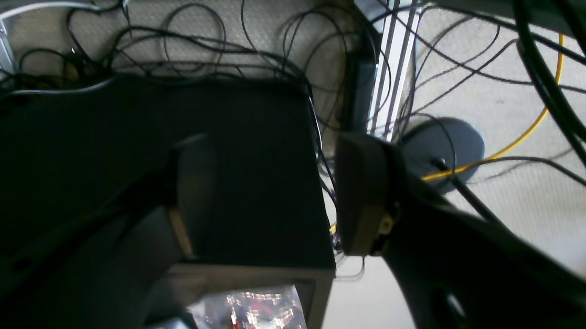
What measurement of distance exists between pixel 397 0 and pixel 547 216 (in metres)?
0.853

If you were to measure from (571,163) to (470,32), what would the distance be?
1.668ft

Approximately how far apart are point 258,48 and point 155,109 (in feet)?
0.822

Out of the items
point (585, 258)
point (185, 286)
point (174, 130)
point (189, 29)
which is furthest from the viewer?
point (585, 258)

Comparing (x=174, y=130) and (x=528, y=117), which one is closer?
(x=174, y=130)

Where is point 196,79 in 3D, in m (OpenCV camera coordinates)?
(-0.202, -0.178, 0.593)

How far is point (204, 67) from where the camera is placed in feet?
1.992

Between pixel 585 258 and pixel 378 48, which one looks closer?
pixel 378 48

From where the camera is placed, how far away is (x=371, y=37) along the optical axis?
55.0 centimetres

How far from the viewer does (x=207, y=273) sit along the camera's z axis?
23.3cm

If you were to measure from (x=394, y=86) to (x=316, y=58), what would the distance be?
0.575ft

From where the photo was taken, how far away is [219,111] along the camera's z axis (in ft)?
1.580

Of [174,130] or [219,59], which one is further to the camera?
[219,59]

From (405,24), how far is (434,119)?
26.9 cm

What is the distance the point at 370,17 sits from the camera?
530 mm

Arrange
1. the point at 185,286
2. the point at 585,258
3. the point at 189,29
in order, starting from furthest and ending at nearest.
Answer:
the point at 585,258
the point at 189,29
the point at 185,286

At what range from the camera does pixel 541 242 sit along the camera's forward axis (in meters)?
0.960

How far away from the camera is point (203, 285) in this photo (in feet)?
0.792

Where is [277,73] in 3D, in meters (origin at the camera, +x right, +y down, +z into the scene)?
(-0.035, -0.195, 0.616)

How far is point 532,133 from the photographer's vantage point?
754 millimetres

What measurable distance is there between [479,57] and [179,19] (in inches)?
25.44

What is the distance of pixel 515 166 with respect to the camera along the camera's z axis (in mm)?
816

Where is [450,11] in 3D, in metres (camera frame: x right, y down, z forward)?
(0.323, -0.313, 0.599)
